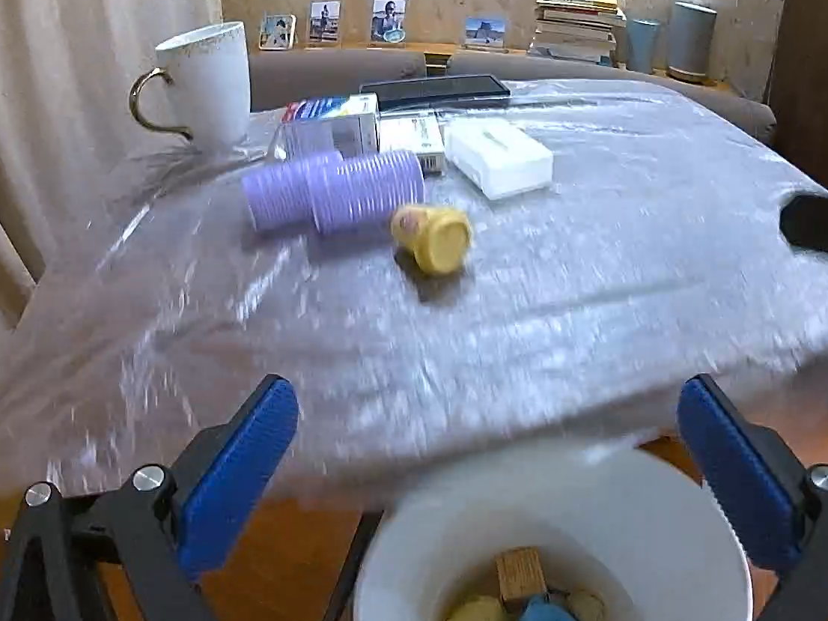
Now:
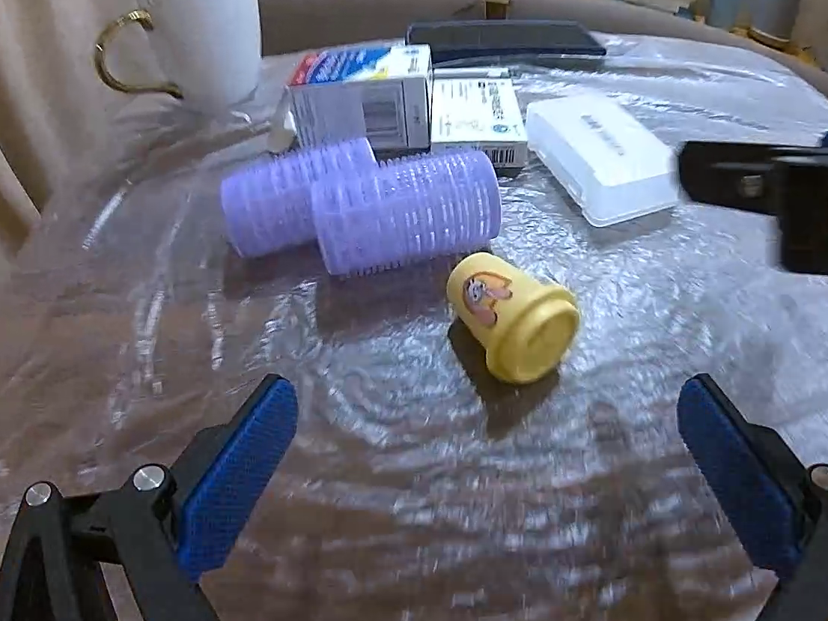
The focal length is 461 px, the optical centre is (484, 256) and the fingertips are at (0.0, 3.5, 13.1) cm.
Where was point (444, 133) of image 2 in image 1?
[388, 149]
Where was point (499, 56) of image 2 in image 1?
[428, 102]
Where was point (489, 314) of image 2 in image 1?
[414, 228]
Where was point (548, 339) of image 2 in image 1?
[451, 240]
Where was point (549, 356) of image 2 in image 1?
[454, 253]
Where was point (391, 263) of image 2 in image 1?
[357, 220]
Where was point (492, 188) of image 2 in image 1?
[418, 175]
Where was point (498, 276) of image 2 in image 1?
[420, 211]
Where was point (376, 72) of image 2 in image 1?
[341, 111]
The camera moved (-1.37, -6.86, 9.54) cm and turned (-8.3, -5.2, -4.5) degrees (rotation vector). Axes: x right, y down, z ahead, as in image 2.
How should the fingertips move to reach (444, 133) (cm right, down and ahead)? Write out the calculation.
Same point in image 1: (388, 149)
Lens distortion: small
Without the rotation = (388, 149) rotated by (8.3, 5.2, 4.5) degrees = (439, 72)
Disparity in y = 72 - 133 = -61 px
Pixels from centre = 72 - 256 = -184 px
Depth = (focal length * move down - pixels from centre * move ahead) / disparity = (461 * (-6.86) - (-184) * 9.54) / (-61) = (-3162.46 - (-1755.36)) / (-61) = -1407.1 / (-61) = 23.1 cm
Right of the camera: about -2.1 cm
Down from the camera: about -6.3 cm
From the fingertips = (right, down, depth) - fingertips = (-2.1, -6.3, 23.1) - (0.0, 3.5, 13.1) = (-2.1, -9.8, 10.0) cm
Is that point where the fingertips would close? no
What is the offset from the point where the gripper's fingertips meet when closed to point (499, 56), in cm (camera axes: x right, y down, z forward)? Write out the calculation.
Same point in image 1: (428, 102)
Lens distortion: too large to triangulate
Depth: about 32.1 cm
Right of the camera: about 1.1 cm
Down from the camera: about -14.9 cm
From the fingertips = (right, down, depth) - fingertips = (1.1, -14.9, 32.1) - (0.0, 3.5, 13.1) = (1.1, -18.4, 19.0) cm
Is that point where the fingertips would close? no
